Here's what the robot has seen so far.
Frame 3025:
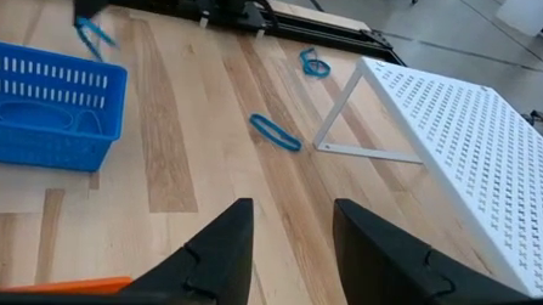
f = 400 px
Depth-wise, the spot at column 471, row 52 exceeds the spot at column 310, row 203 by 352.9 centimetres.
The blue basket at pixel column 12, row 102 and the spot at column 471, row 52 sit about 434.7 centimetres from each other.
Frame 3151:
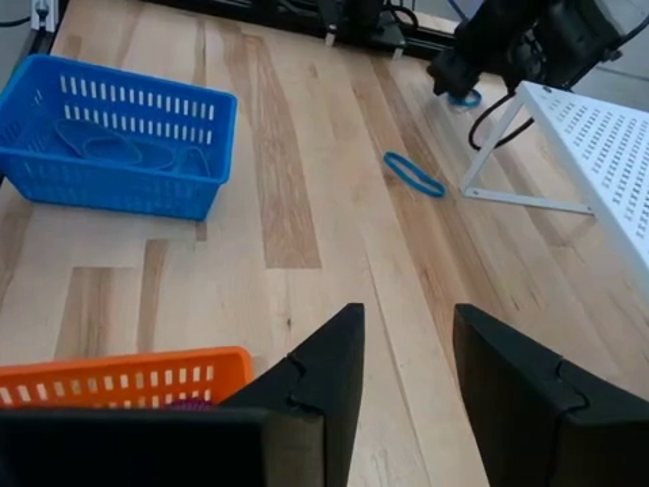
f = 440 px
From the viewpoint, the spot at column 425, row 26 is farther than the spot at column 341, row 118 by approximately 20.4 centimetres.
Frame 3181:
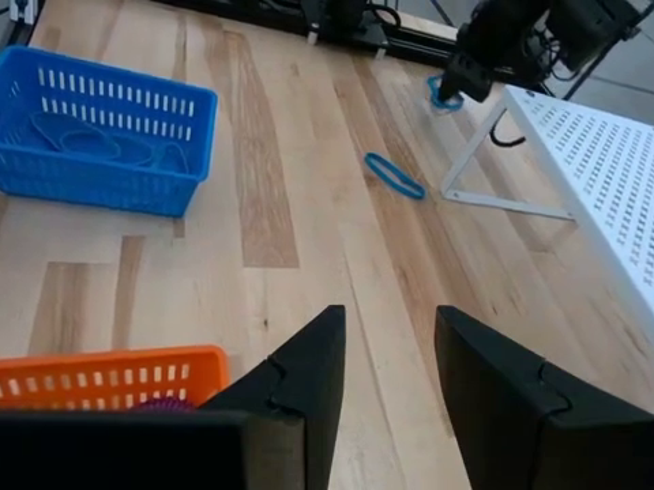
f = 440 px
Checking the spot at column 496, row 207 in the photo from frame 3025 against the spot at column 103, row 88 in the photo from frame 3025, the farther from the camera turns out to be the spot at column 103, row 88 in the photo from frame 3025.
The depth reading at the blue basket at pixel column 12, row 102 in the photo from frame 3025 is 38.7 centimetres.
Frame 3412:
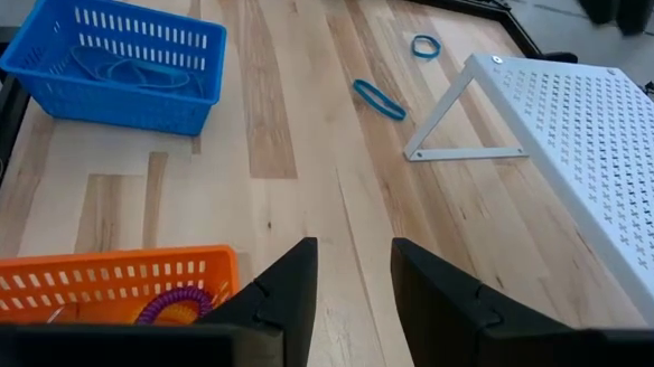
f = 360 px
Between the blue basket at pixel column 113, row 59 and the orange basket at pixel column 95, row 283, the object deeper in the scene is the blue basket.
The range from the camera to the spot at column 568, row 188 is 25.3 centimetres.
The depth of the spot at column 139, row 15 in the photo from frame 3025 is 61.7 centimetres.
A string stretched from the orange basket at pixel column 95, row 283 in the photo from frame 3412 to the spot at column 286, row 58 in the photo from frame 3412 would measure 33.9 centimetres.
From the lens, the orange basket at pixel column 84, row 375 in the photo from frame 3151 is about 22.5 centimetres away.
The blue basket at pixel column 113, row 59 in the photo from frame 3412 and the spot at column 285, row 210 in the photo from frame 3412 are 23.4 centimetres apart.
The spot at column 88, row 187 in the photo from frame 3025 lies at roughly 35.5 centimetres from the camera.
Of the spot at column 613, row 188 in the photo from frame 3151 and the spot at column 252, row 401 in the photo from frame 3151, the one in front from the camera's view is the spot at column 252, row 401 in the photo from frame 3151.
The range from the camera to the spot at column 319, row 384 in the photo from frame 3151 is 6.6 centimetres.
